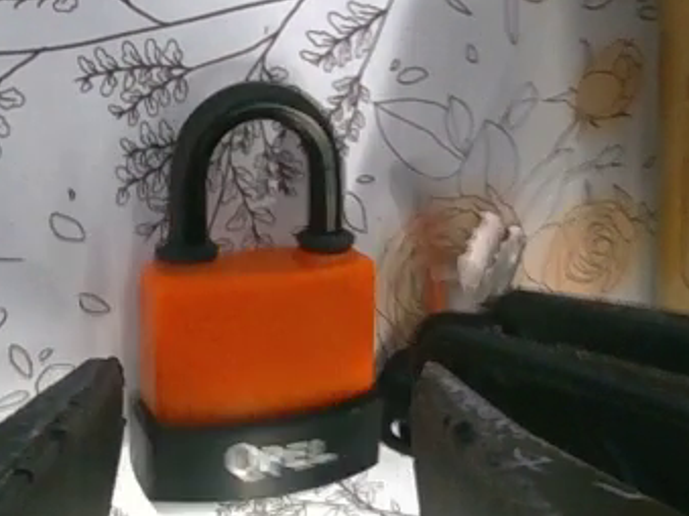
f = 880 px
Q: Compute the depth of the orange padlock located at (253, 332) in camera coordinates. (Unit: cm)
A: 14.6 centimetres.
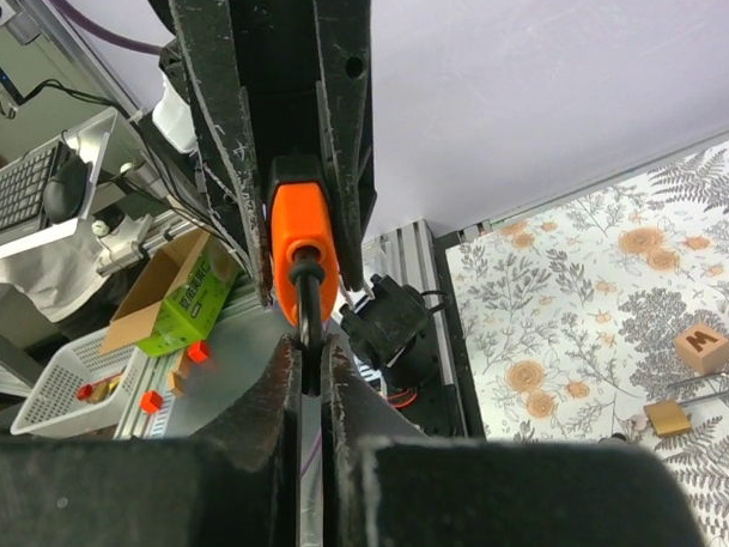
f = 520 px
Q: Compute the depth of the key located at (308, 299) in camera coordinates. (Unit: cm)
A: 14.1 centimetres.
